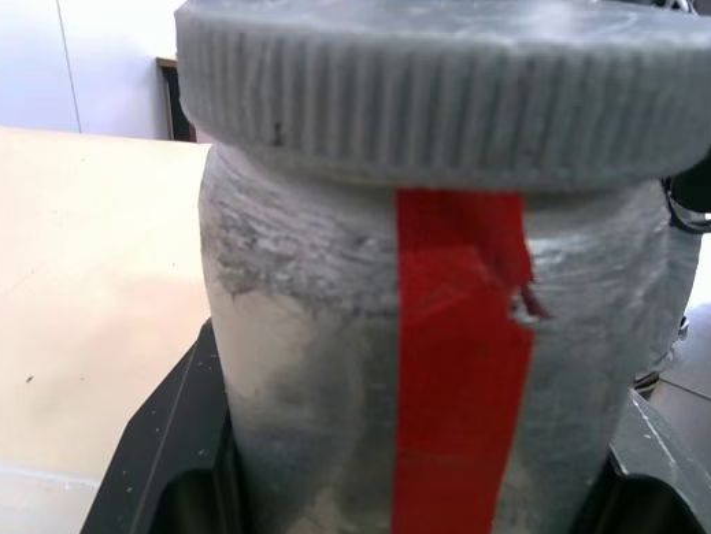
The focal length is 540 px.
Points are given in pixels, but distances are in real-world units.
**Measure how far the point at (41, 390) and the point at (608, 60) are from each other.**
In the real scene, the point at (41, 390) and the point at (608, 60) are separated by 32.8 centimeters, point to point.

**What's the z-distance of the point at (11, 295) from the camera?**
In camera coordinates, the point at (11, 295) has a depth of 38.0 centimeters.

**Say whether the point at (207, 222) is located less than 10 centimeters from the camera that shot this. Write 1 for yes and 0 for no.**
1

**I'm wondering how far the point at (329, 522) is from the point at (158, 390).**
The 3D distance between the point at (158, 390) and the point at (329, 522) comes to 2.6 centimeters.

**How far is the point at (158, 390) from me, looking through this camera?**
From the viewpoint of this photo, the point at (158, 390) is 6.7 centimeters away.

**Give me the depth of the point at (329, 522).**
The point at (329, 522) sits 6.0 centimeters from the camera.

